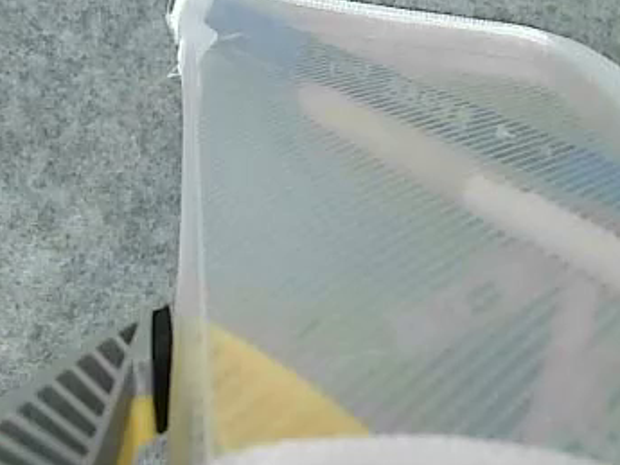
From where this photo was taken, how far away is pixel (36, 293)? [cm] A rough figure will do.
25 cm.
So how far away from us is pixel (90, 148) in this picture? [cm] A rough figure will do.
25 cm.
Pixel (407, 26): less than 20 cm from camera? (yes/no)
No.
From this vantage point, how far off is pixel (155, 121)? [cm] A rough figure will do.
25 cm.
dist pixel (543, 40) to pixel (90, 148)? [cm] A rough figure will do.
15 cm.
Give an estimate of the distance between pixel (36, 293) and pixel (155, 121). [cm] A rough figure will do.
7 cm.
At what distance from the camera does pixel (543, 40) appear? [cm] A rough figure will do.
28 cm.
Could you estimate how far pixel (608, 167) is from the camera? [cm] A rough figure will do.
27 cm.
